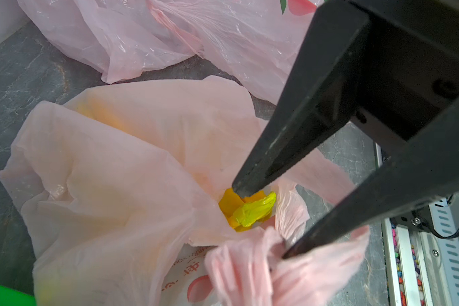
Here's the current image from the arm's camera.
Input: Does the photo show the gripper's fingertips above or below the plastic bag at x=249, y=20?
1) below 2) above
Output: 1
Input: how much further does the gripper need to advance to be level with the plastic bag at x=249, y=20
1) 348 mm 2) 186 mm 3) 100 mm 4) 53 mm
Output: 1
